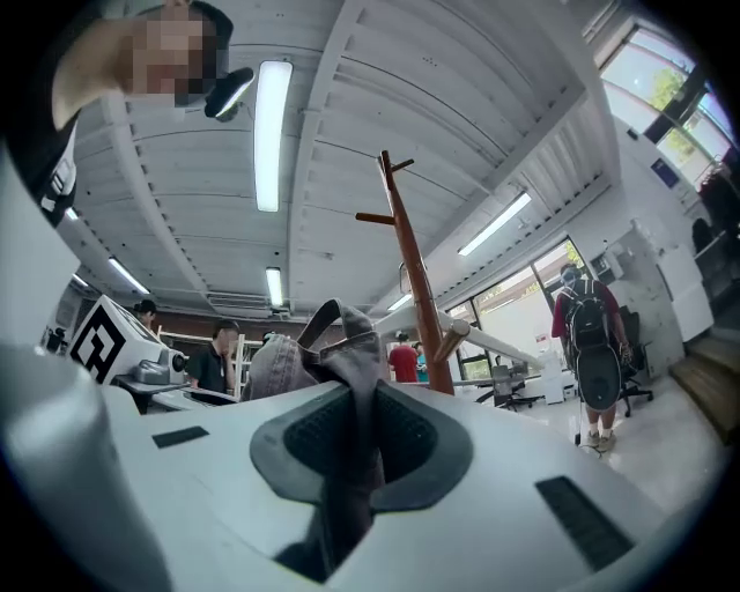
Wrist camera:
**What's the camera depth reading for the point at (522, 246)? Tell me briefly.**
Around 2.69 m.

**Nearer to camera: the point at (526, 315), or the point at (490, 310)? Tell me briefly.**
Closer: the point at (526, 315)

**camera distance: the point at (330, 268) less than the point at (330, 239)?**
No.

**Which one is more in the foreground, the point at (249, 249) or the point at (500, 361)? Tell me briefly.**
Looks like the point at (249, 249).

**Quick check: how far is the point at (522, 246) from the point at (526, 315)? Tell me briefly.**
Close to 1.32 m.

